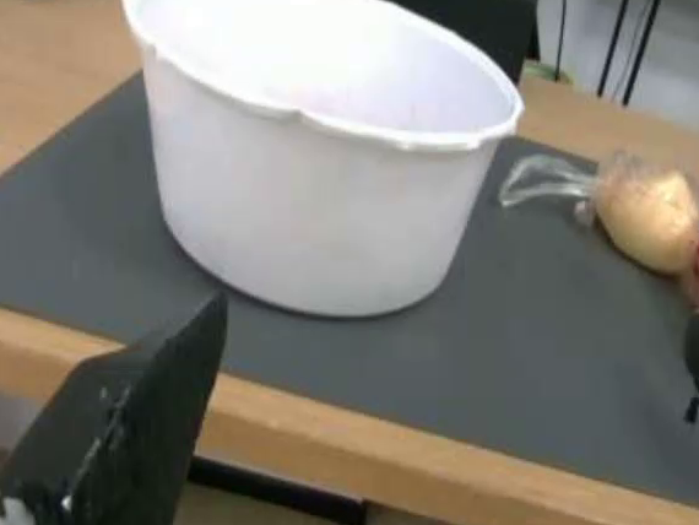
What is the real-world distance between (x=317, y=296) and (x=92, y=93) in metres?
0.26

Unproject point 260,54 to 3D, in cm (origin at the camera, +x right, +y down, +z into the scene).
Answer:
(-6.2, -11.1, 44.9)

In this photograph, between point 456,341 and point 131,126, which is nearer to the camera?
point 456,341

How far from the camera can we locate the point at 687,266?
428 mm

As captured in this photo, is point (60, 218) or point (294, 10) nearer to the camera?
point (60, 218)

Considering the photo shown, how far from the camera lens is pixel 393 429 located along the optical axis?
0.944 ft

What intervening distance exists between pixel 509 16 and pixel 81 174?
0.49 metres

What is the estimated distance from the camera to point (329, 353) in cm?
31.7

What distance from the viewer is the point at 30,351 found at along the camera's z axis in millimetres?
289

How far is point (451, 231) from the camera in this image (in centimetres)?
34.2

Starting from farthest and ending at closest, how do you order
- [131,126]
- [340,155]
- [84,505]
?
1. [131,126]
2. [340,155]
3. [84,505]

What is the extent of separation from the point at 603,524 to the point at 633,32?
2.81m

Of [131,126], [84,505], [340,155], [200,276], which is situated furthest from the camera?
[131,126]

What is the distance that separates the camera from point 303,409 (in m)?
0.29

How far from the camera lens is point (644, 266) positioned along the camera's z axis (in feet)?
1.49

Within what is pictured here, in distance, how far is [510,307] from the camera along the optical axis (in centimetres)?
38.2

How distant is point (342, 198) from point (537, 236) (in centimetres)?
22.7

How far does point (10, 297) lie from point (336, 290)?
0.518 ft

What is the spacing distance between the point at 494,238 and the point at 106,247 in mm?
264

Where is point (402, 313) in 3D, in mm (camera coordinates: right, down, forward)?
(33, 23, 355)

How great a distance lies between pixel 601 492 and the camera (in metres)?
0.28

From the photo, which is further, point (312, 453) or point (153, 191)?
point (153, 191)

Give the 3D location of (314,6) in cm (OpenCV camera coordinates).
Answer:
(-2.3, -14.1, 45.9)
